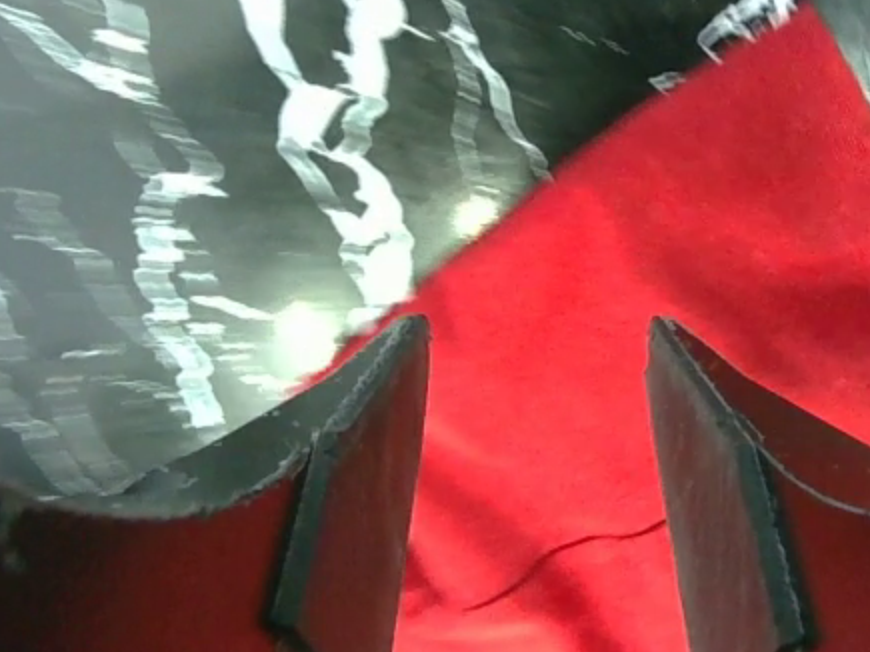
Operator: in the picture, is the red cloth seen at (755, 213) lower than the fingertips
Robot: No.
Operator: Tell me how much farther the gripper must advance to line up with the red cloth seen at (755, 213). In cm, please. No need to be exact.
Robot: 3cm.
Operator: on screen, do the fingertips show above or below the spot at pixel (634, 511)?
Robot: Above.
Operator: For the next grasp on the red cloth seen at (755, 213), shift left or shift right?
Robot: Right.
